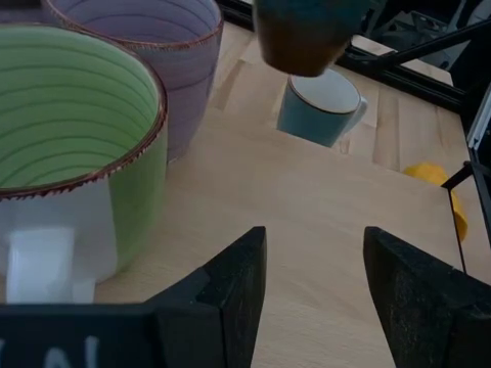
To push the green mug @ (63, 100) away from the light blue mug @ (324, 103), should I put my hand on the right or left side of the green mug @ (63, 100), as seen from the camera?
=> right
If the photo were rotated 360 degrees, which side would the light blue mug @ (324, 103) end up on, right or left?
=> right
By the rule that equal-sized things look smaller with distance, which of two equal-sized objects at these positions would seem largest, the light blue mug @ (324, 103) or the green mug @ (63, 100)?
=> the green mug
